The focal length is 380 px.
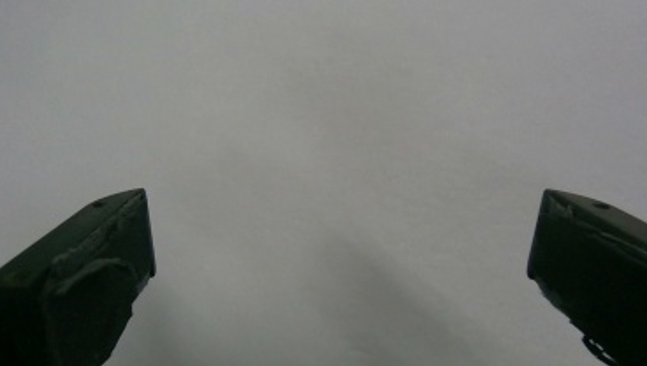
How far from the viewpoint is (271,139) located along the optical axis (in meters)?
0.168

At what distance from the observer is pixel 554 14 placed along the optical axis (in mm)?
193

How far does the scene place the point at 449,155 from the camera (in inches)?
6.52

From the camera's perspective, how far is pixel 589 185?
162 millimetres

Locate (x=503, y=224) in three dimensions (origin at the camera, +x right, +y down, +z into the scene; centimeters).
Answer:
(7.1, 1.7, 15.6)

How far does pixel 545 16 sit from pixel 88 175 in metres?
0.228

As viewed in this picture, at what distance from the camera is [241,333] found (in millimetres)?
141

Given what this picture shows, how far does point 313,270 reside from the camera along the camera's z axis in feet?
0.488

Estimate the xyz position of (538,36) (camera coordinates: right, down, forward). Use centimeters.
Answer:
(10.3, -7.1, 18.8)

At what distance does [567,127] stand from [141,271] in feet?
0.577

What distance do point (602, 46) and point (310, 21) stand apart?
139 mm

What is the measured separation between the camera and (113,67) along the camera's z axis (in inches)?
7.08

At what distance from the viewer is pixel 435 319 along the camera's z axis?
0.471ft

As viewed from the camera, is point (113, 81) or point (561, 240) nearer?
point (561, 240)

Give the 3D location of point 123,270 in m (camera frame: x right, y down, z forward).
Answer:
(-0.039, 0.017, 0.072)

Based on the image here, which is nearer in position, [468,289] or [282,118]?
[468,289]

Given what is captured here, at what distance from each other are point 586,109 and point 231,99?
15.8cm

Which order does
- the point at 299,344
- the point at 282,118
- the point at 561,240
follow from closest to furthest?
the point at 561,240, the point at 299,344, the point at 282,118

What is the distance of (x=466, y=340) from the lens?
141mm

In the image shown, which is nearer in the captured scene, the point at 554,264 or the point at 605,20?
the point at 554,264

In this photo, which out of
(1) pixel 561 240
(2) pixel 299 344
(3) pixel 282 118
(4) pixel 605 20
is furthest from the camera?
(4) pixel 605 20

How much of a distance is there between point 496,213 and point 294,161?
85mm

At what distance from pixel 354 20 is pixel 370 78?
0.035 m
